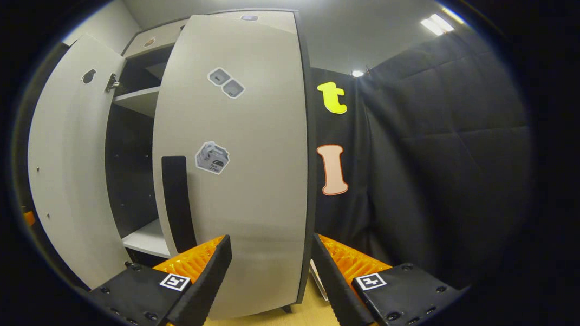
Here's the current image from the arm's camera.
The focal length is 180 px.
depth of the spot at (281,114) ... 293 mm
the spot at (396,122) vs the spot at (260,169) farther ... the spot at (396,122)
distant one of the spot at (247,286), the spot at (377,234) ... the spot at (377,234)
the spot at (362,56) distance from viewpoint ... 984 mm
